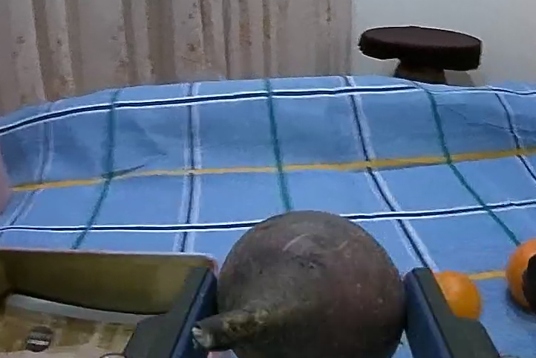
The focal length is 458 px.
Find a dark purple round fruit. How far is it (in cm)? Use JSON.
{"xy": [302, 281], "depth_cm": 9.8}
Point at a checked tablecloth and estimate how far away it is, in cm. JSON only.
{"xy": [272, 155], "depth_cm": 41.0}
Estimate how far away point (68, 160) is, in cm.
39.8
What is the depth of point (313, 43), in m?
2.280
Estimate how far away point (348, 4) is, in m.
2.535
